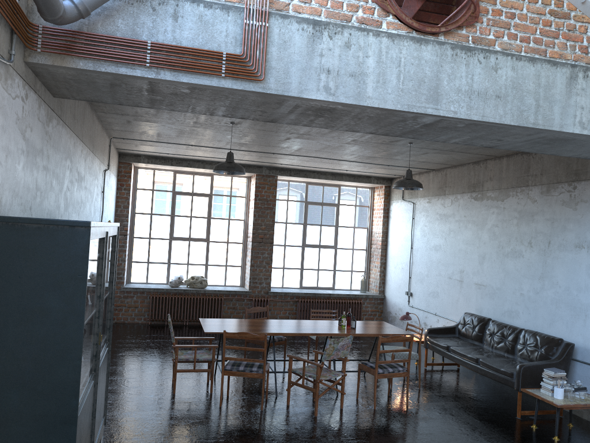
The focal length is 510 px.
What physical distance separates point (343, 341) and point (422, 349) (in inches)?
192

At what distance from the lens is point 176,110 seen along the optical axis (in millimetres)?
4985

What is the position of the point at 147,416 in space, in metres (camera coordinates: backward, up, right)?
(-6.12, -2.34, -1.77)

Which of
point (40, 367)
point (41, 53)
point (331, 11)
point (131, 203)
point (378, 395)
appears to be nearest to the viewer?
point (40, 367)

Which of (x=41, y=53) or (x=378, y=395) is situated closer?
(x=41, y=53)

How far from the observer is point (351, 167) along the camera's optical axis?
11817mm

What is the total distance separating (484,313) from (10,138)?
8208 millimetres

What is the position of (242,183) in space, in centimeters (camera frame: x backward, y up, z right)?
(-1330, 100, -136)

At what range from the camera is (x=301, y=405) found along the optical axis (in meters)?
6.87

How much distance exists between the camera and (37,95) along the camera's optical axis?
415 cm

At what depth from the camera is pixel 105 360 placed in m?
5.21

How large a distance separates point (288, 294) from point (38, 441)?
31.5 ft

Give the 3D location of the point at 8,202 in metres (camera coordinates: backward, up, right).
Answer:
(-3.58, 0.14, -2.01)

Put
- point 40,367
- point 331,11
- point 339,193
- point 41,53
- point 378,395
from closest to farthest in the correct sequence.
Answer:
point 40,367, point 41,53, point 331,11, point 378,395, point 339,193

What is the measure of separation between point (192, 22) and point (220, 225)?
935 cm

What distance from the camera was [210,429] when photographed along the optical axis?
19.2 ft

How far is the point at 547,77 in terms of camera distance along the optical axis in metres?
4.85

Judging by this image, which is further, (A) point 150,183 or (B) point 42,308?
(A) point 150,183

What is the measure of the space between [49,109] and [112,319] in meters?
2.28

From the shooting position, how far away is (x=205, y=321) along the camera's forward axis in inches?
304

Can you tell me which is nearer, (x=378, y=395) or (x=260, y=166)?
(x=378, y=395)

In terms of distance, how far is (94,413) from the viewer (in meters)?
4.39

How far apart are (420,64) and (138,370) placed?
6268mm
